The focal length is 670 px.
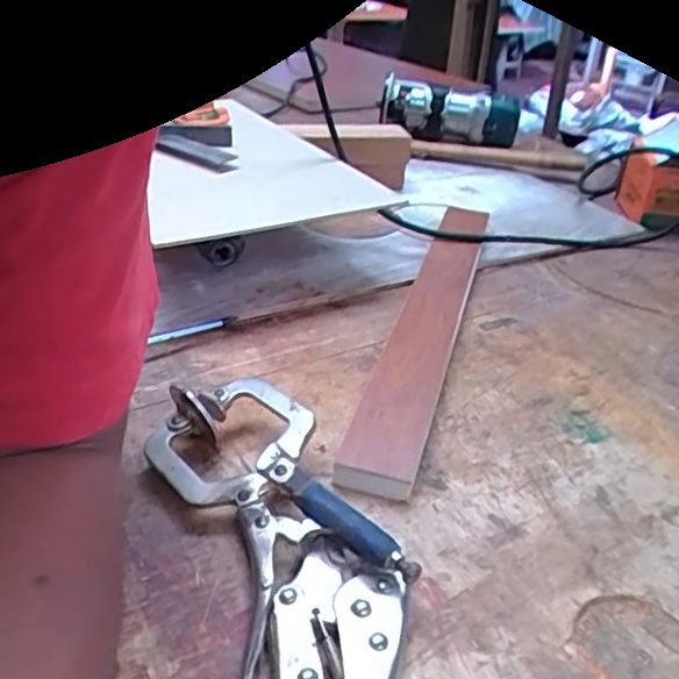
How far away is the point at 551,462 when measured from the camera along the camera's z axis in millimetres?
425

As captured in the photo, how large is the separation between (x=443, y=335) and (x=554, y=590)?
8.28 inches

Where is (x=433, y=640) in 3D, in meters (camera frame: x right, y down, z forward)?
(0.044, 0.141, 0.314)

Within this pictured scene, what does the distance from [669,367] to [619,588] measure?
23.6cm

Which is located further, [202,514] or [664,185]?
[664,185]

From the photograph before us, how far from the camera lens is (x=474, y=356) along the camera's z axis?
0.520 m

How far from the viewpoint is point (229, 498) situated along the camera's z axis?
357 millimetres

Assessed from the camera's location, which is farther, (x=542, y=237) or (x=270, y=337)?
(x=542, y=237)

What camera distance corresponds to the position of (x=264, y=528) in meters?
0.342

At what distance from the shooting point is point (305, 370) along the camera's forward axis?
494 mm

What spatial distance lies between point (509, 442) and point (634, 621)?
0.132 m

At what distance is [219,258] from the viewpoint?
1.898 feet

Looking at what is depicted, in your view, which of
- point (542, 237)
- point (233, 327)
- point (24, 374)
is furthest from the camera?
point (542, 237)

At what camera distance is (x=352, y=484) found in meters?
0.386

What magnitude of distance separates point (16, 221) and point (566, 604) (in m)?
0.302

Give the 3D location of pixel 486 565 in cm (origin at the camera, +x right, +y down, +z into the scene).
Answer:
(7.7, 11.9, 35.2)

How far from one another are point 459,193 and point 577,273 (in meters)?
0.212

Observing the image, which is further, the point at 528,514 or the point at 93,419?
the point at 528,514

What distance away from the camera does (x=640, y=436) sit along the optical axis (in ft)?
1.489

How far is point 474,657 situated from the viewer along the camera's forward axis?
1.013 feet

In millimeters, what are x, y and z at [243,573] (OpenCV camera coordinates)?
(-49, 119, 338)

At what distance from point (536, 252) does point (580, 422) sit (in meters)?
0.267

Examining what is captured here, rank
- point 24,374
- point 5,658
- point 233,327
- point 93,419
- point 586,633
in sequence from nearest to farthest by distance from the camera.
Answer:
point 5,658
point 24,374
point 93,419
point 586,633
point 233,327
